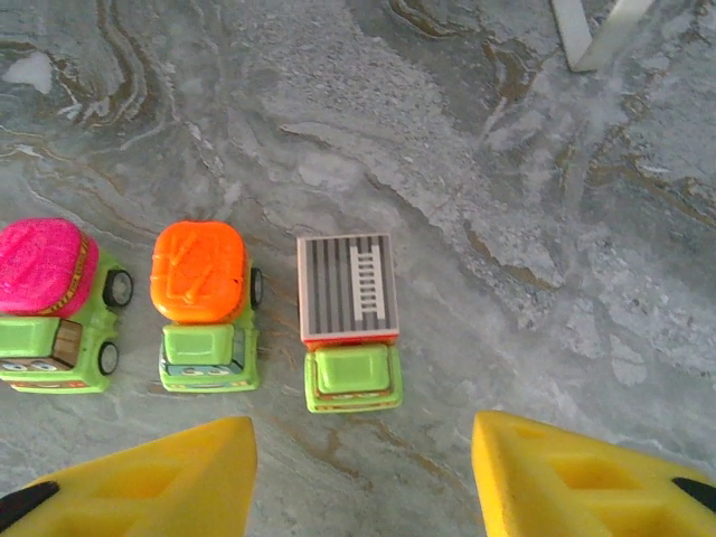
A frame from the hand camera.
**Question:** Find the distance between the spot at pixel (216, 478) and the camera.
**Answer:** 71 millimeters

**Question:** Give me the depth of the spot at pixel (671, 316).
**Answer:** 150 millimeters

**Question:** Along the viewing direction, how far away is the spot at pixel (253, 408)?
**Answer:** 144 millimeters

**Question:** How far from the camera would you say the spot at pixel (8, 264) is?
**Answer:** 122 millimeters

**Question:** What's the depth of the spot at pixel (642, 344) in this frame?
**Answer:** 148 millimeters

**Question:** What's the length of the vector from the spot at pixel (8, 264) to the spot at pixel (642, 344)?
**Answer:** 199 millimeters

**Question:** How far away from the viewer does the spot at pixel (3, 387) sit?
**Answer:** 146 millimeters

